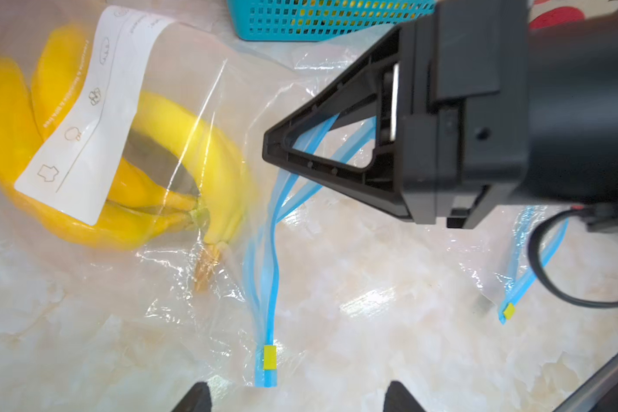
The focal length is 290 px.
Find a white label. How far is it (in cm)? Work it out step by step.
Position in the image: (65, 177)
Edges: (53, 207), (133, 10)
Apparent span = sqrt((133 - 53)**2 + (207 - 10)**2) = 213 px
True span ~ 11.6 cm
Depth = focal length * true span / apparent span = 290 * 11.6 / 213 = 15.8 cm
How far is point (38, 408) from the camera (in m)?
0.209
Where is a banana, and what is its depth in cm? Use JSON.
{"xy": [10, 141], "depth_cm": 18.2}
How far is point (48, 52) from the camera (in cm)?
20.8
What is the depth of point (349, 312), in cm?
27.1
